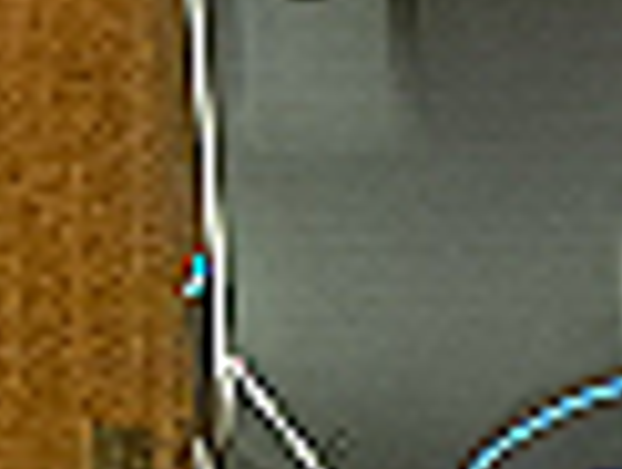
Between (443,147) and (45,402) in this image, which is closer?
(443,147)

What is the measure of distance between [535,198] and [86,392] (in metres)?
0.406

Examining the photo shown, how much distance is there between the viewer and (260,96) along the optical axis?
42.4 cm

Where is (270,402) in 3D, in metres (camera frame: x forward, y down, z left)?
(0.397, 0.073, 0.017)

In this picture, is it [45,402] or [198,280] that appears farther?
[45,402]

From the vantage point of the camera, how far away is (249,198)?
41.5 centimetres

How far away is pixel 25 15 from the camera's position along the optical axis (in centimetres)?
70.2

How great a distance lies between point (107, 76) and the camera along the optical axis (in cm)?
70.4

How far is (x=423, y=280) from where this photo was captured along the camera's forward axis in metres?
0.409

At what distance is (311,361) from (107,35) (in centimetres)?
39.2

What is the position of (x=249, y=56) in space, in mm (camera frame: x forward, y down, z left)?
(427, -80, 27)

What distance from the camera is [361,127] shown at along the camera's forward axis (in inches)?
16.65

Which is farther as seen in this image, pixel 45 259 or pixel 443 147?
pixel 45 259

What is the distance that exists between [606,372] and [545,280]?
4.9cm

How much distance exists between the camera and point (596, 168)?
420mm

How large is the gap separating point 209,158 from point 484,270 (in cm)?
13.2

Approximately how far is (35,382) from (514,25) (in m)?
0.441

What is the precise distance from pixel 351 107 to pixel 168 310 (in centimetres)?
32.2

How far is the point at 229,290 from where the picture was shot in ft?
1.336

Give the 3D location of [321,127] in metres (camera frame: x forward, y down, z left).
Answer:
(0.422, -0.048, -0.005)

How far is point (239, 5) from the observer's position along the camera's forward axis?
16.91 inches
